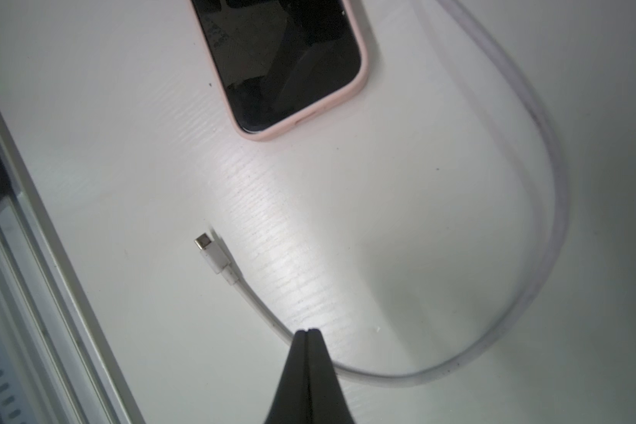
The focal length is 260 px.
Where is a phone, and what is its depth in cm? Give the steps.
Pixel: (284, 42)
Edge pixels: (212, 60), (352, 11)
Size in pixels = √((352 − 212)² + (60 − 11)²) = 148 px
Actual size ≈ 7.8 cm
Distance = focal length × actual size / size in pixels = 260 × 7.8 / 148 = 13.7 cm
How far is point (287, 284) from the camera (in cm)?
15.0
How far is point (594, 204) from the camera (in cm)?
11.2
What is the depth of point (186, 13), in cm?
15.4
